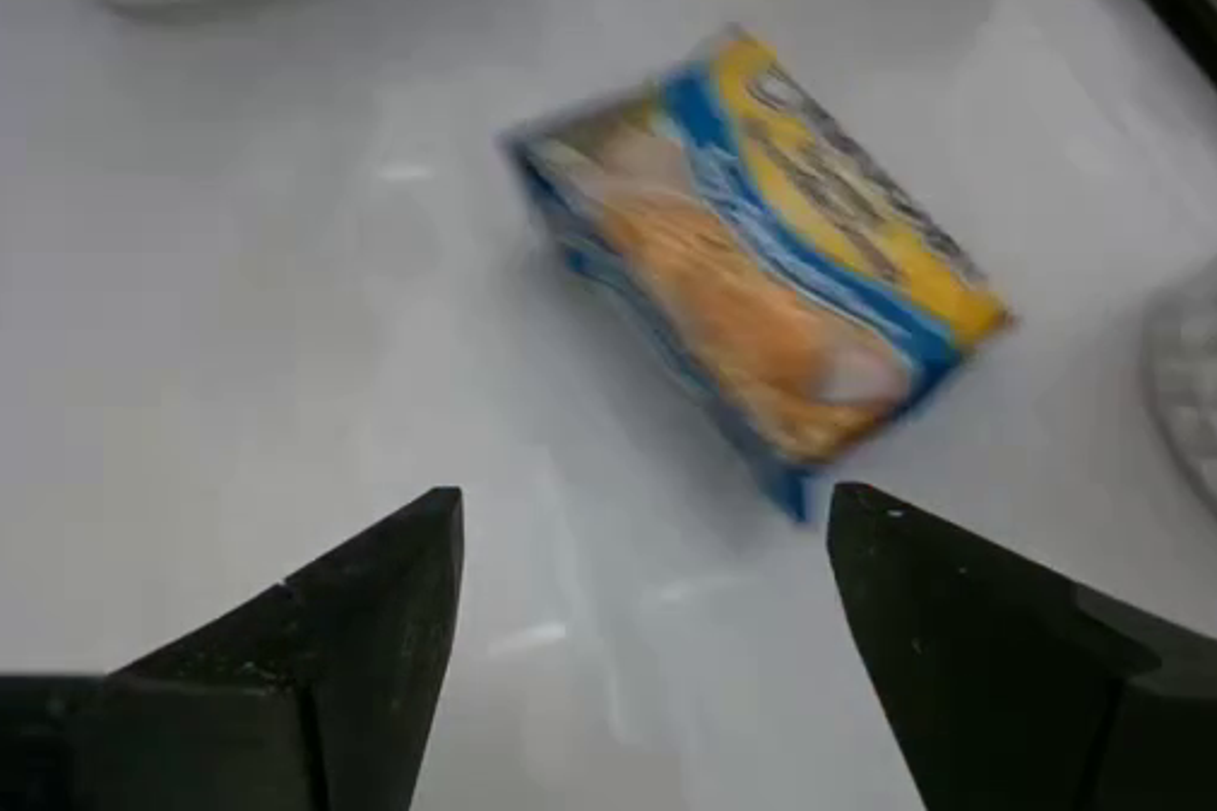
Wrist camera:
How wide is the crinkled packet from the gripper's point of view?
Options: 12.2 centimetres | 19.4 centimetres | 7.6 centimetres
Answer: 12.2 centimetres
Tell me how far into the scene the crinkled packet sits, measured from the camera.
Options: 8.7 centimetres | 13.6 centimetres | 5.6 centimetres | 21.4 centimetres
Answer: 21.4 centimetres
